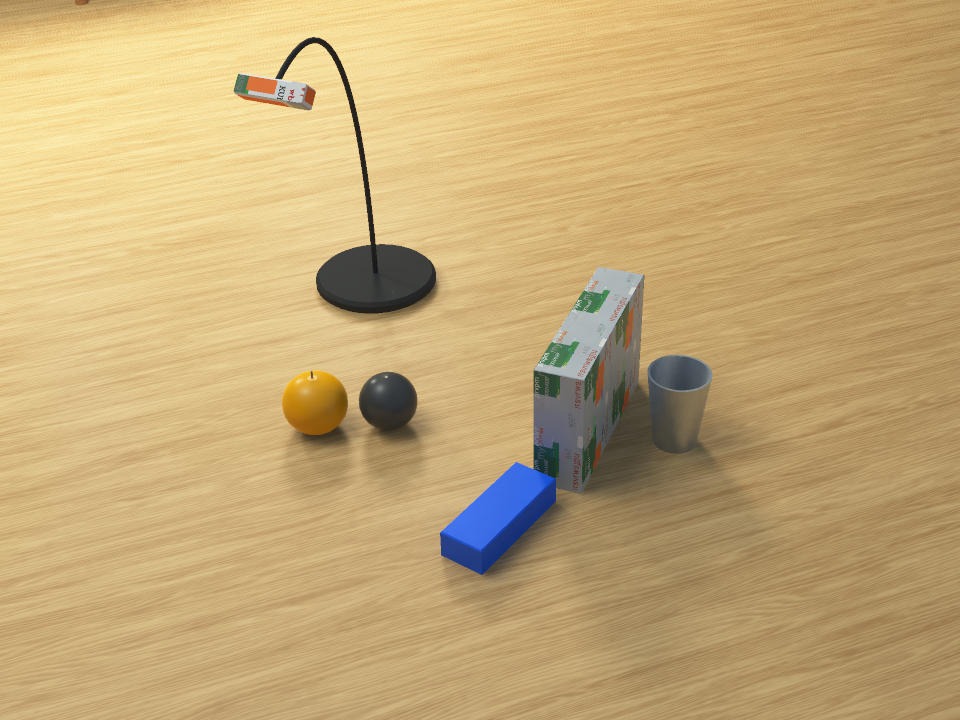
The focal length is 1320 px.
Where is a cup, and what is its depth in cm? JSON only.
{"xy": [677, 406], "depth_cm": 148.0}
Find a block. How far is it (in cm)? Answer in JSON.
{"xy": [498, 518], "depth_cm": 139.1}
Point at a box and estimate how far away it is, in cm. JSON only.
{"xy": [587, 378], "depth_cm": 139.4}
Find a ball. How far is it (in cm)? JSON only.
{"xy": [388, 401], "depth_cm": 153.2}
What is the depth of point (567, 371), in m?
1.40
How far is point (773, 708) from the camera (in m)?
1.22
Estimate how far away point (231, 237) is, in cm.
197.5
